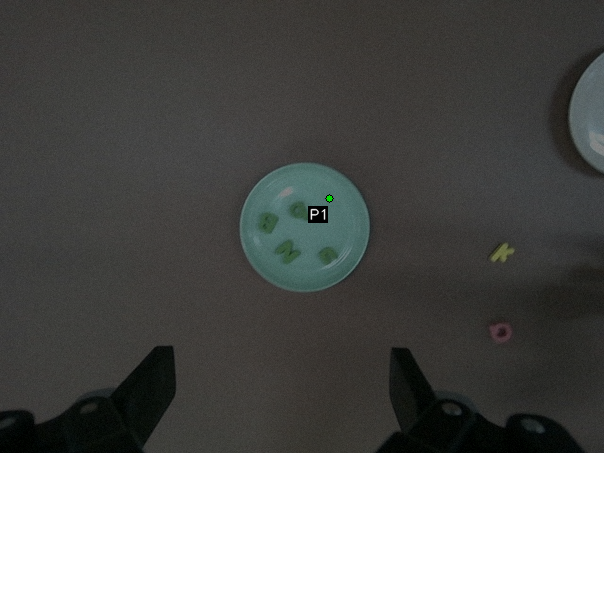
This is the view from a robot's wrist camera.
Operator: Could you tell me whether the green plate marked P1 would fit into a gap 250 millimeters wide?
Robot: Yes.
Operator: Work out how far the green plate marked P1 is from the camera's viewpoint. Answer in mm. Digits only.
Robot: 578
